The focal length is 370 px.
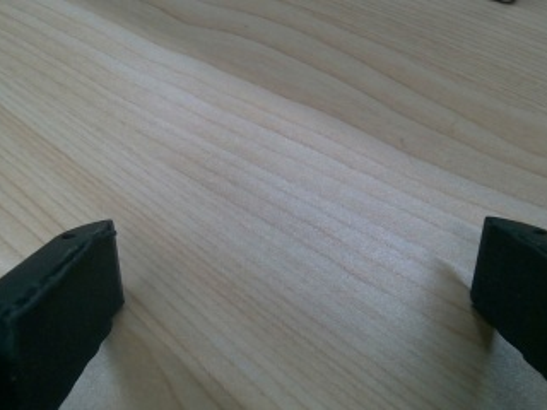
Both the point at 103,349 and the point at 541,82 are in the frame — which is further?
the point at 541,82

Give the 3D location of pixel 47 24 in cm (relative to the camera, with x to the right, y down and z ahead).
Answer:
(-8.9, -7.1, 14.3)

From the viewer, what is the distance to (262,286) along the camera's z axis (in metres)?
0.10

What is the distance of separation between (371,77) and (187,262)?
0.09 m

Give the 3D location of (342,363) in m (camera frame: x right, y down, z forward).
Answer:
(0.017, 0.039, 0.092)

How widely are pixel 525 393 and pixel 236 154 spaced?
0.324 feet

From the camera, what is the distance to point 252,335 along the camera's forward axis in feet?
0.31

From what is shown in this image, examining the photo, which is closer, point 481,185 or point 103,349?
point 103,349

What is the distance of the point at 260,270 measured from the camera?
102 mm

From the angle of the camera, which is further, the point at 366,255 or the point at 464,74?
the point at 464,74

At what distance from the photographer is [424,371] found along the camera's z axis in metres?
0.09

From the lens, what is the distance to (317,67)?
136 millimetres

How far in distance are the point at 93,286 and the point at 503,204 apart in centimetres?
11.3

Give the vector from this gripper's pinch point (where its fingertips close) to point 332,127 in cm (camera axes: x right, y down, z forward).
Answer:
(1.4, -3.2, 1.2)

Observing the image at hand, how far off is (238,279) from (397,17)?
12.3 cm

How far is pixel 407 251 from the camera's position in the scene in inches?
4.14

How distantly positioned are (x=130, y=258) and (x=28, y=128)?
6.1 cm

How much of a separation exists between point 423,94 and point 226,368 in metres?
0.11

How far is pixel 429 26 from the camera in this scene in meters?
0.15

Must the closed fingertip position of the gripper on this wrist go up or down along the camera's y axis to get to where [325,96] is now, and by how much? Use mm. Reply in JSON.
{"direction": "up", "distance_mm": 44}

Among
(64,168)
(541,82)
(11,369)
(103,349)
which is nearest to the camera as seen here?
(11,369)

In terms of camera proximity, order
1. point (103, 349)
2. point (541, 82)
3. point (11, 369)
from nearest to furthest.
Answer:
point (11, 369) < point (103, 349) < point (541, 82)

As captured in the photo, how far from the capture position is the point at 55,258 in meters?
0.06

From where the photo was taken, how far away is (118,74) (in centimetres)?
13.2

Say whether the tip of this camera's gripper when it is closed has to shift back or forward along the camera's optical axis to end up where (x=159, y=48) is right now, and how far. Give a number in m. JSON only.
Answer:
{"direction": "forward", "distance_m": 0.026}

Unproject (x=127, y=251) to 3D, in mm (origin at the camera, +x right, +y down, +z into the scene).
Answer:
(-41, 13, 103)

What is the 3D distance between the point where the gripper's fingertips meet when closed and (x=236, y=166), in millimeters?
26
